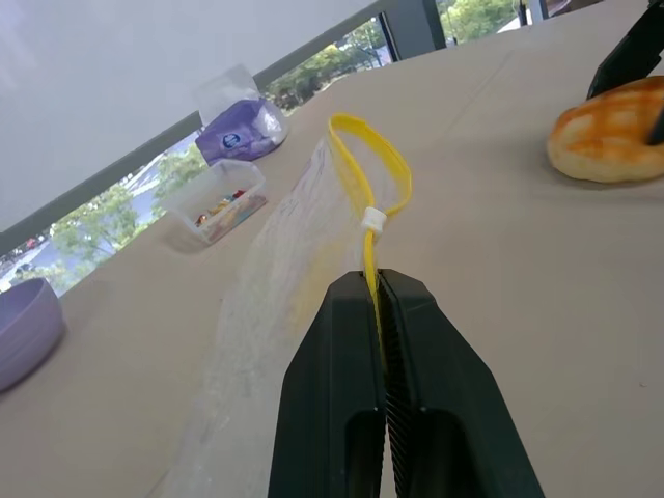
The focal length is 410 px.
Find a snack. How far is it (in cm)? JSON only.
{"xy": [598, 139], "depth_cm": 20.4}
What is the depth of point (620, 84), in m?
0.23
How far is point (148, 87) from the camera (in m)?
0.73
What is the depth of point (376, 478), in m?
0.06
